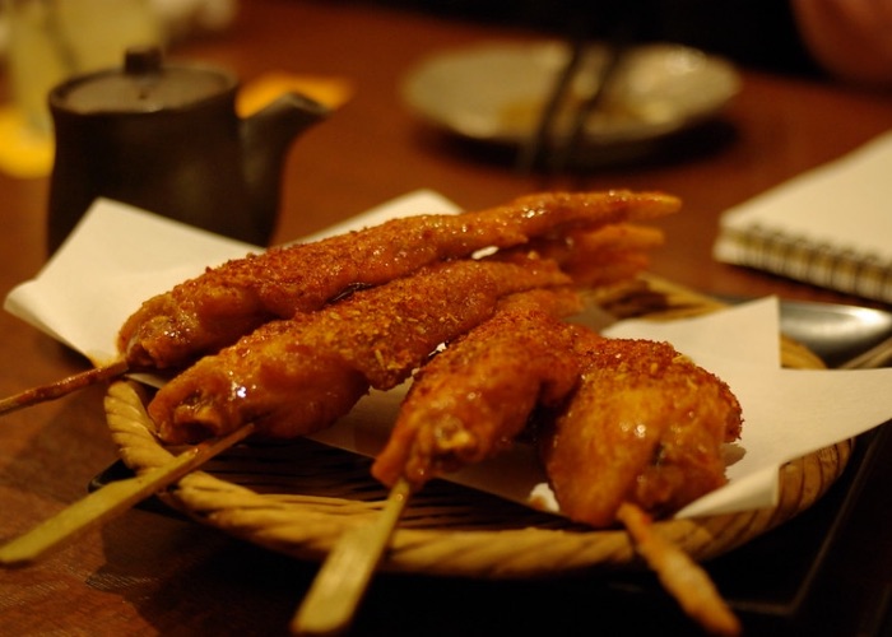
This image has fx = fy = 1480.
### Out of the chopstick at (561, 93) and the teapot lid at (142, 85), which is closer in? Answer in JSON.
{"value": "teapot lid"}

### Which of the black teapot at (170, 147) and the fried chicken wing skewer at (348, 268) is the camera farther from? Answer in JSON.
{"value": "black teapot"}

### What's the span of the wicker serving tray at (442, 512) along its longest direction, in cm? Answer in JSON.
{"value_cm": 20.4}

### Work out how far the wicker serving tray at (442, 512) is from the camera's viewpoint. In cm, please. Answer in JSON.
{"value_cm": 44.7}

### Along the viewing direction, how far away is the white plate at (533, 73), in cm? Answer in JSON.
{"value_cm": 86.0}

